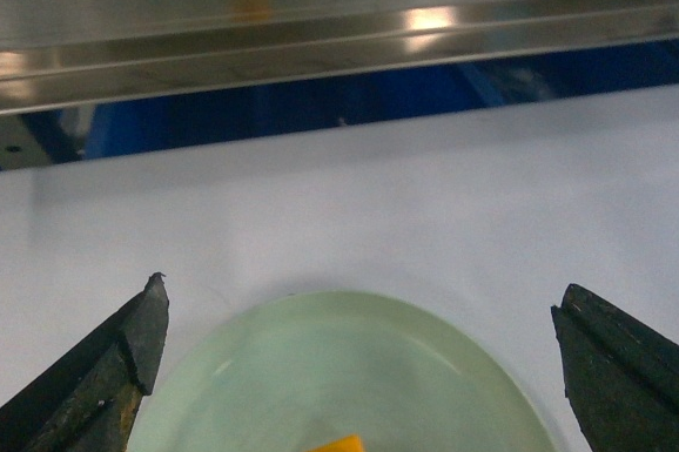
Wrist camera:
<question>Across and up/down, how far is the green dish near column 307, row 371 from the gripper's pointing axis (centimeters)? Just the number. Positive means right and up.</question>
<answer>(-1.2, -10.8)</answer>
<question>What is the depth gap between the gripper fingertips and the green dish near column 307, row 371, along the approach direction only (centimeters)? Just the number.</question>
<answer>7.5</answer>
